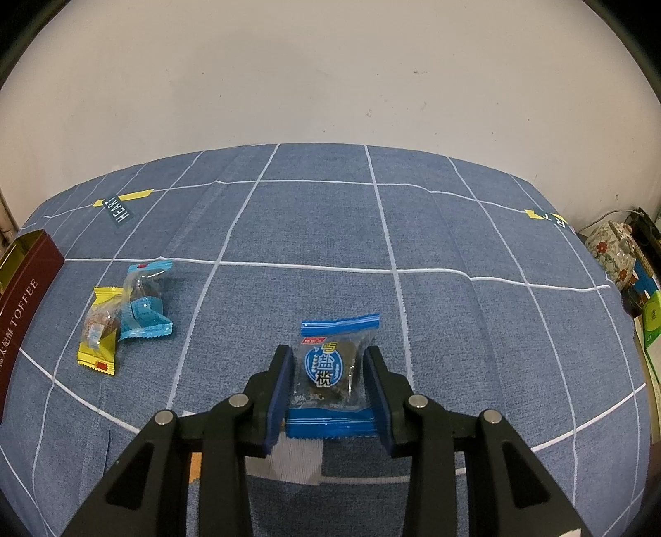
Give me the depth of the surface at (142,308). Around 12 cm.
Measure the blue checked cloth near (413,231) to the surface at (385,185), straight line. Around 8 cm.
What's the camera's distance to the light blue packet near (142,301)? Around 12 cm.
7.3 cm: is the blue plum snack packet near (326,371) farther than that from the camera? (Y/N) Y.
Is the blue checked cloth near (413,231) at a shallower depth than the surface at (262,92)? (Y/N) Y.
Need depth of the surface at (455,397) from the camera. Around 11 cm.
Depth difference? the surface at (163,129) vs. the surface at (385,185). Around 5 cm.
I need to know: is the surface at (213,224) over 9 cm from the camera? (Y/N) Y.
